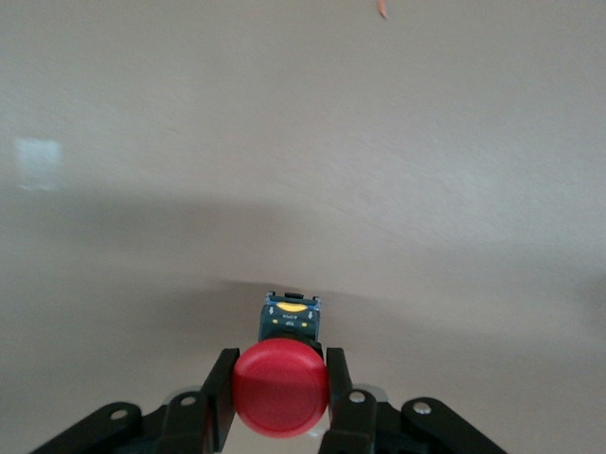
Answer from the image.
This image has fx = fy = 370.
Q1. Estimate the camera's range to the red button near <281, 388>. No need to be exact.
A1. 14 centimeters.

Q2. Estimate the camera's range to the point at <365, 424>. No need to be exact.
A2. 10 centimeters.

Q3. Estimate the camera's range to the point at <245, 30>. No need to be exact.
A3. 22 centimeters.

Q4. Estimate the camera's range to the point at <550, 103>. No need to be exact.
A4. 23 centimeters.

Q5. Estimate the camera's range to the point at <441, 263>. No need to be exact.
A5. 23 centimeters.

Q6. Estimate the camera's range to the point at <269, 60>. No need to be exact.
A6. 22 centimeters.

